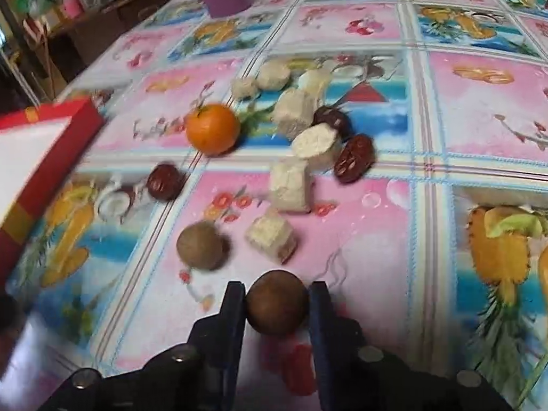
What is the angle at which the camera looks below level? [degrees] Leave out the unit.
49

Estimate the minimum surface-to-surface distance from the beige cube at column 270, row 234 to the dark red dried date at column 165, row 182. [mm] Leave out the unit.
71

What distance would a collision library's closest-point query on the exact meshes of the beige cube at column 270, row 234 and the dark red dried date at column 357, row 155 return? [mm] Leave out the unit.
39

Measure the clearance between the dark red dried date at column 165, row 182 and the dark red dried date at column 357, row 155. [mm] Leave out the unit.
93

